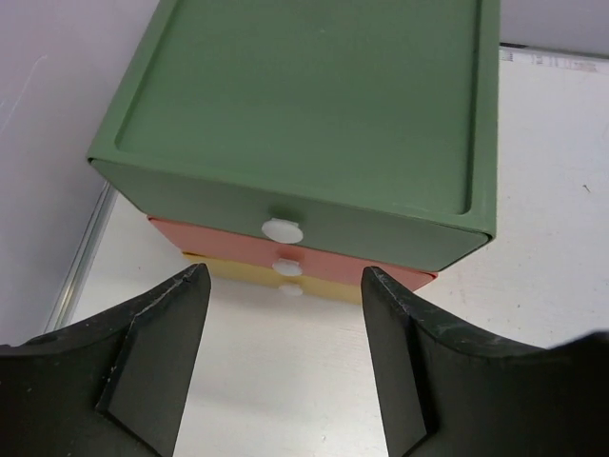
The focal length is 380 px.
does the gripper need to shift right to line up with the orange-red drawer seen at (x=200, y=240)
no

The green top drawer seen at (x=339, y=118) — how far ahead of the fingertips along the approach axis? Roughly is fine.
Estimated 7 cm.

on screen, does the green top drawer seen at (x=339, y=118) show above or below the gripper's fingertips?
The green top drawer seen at (x=339, y=118) appears above the gripper's fingertips in the frame.

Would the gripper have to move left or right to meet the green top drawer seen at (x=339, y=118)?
Going by the photo, right.

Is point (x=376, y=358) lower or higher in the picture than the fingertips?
In the picture, point (x=376, y=358) appears lower than the fingertips.

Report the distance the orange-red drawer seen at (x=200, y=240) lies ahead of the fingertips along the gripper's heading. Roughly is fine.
8 cm in the pointing direction.

